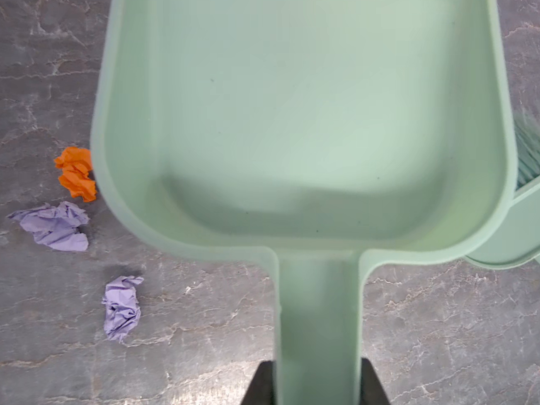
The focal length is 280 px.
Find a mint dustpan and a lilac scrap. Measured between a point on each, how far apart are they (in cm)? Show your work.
Mint dustpan: at (304, 141), depth ~ 12.0 cm
Lilac scrap: at (52, 224), depth ~ 19.8 cm
Difference across the image ~ 18.3 cm
Depth difference = 19.8 - 12.0 = 7.8 cm
Total distance = sqrt(difference across the image**2 + depth difference**2) = sqrt(18.3**2 + 7.8**2) = 19.9 cm
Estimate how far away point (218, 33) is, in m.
0.118
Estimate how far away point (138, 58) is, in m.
0.104
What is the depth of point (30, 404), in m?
0.198
